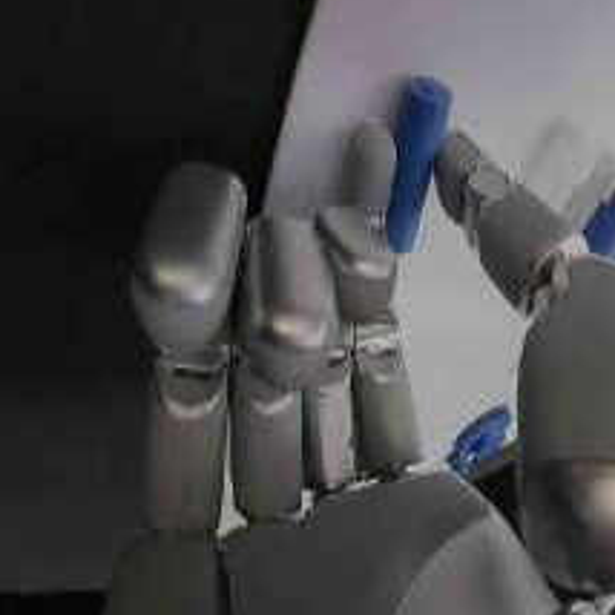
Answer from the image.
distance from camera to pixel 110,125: 10.2 centimetres
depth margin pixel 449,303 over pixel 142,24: 9.7 centimetres
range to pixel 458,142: 11.2 centimetres
